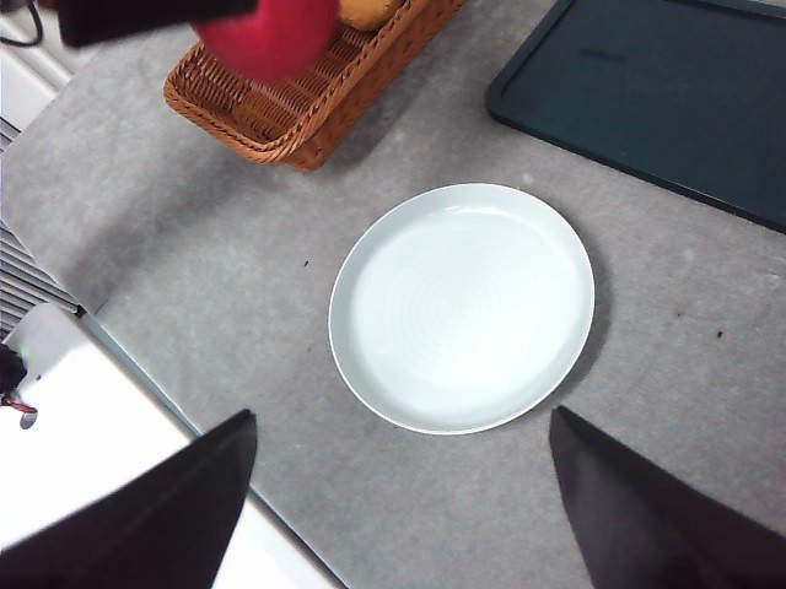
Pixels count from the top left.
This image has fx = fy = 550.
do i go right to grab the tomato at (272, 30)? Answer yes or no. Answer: no
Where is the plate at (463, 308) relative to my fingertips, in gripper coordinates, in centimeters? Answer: right 4.3 centimeters, down 7.9 centimeters, forward 25.5 centimeters
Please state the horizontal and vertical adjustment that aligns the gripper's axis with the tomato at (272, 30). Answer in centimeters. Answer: left 6.0 centimeters, up 9.2 centimeters
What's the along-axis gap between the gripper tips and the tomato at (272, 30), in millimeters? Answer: 177 millimeters
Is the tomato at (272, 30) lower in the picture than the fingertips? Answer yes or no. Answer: no
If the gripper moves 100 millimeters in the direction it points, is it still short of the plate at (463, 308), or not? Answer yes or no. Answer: yes
